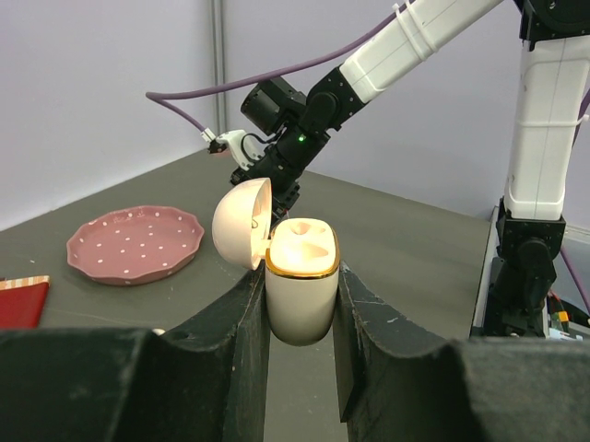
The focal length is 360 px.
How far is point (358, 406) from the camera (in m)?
0.07
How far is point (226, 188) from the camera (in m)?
0.76
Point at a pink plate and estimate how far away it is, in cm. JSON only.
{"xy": [134, 246], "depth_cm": 55.5}
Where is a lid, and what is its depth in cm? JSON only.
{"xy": [242, 215], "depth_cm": 10.1}
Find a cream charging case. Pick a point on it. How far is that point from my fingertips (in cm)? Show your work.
Where the fingertips would meet: pixel (302, 268), depth ≈ 14.9 cm
Cream charging case: pixel (300, 252), depth ≈ 11.0 cm
Ahead = object depth - fingertip depth = 11.0 - 14.9 = -3.9 cm
Right of the fingertips ≈ -0.1 cm
Down from the fingertips ≈ -1.0 cm
Total distance = √(ahead² + right² + down²) = √((-3.9)² + (-0.1)² + (-1.0)²) = 4.0 cm
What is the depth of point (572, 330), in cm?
47.9
